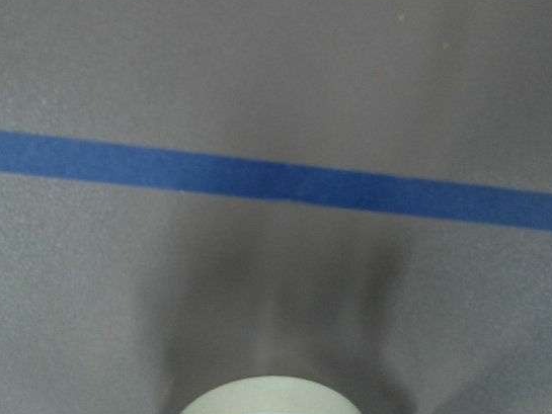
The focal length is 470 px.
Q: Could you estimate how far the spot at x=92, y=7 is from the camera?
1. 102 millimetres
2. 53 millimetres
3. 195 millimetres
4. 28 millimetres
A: 1
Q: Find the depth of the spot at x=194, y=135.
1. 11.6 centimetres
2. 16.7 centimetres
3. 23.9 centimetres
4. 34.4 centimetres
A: 1
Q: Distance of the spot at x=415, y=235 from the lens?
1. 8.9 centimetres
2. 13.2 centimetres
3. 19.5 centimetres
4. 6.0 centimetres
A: 2
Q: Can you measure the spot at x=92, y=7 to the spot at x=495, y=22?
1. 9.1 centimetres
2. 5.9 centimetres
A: 1
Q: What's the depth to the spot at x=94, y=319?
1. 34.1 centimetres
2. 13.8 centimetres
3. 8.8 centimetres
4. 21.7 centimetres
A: 2
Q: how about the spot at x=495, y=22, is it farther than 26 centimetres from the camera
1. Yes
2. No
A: 2
